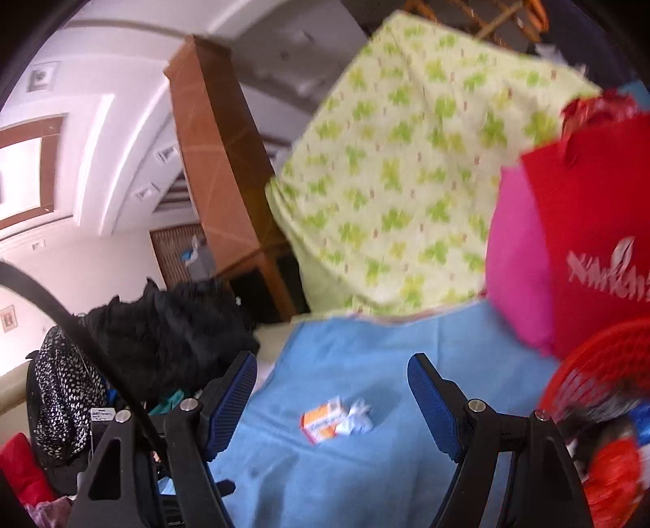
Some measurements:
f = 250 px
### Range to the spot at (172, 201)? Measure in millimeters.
3675

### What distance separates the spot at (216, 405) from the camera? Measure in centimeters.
7.4

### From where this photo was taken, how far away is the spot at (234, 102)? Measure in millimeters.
1200

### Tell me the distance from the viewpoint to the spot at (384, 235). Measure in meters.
1.010

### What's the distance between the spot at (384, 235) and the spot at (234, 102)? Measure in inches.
51.3

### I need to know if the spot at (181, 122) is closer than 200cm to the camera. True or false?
True.

